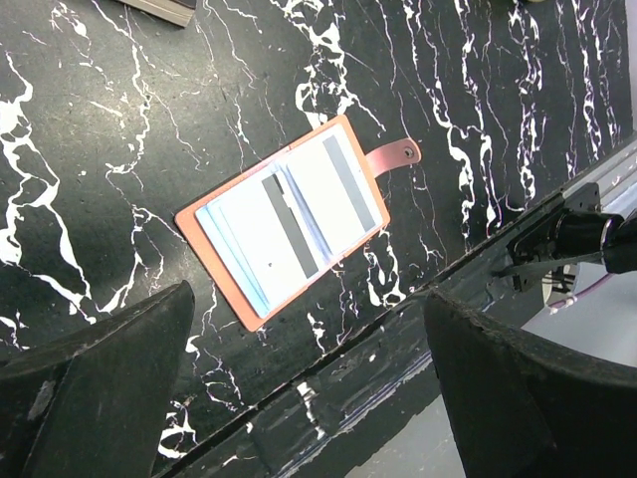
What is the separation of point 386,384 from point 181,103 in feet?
1.016

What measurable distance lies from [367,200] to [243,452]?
0.230 meters

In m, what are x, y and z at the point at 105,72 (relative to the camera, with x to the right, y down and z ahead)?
(-0.123, -0.101, 0.229)

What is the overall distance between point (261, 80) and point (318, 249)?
0.439ft

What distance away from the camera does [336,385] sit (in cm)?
35.1

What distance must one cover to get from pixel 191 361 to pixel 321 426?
0.143 metres

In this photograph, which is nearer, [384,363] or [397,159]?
[397,159]

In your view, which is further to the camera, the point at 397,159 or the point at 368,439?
the point at 368,439

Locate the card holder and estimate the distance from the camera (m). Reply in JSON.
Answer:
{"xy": [214, 267], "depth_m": 0.275}

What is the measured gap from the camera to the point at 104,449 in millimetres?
87

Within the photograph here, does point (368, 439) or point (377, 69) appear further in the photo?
point (368, 439)

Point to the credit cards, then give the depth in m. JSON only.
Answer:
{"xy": [290, 213], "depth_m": 0.296}

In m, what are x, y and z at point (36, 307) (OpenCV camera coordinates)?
(-0.162, 0.038, 0.227)

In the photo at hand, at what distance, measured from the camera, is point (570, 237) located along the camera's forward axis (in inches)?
18.47

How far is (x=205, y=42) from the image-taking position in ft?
0.841

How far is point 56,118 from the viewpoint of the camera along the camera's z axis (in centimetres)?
22.0

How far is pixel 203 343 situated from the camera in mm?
282

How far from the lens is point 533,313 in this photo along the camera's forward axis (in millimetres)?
501

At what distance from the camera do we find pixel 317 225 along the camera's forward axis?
1.018 ft
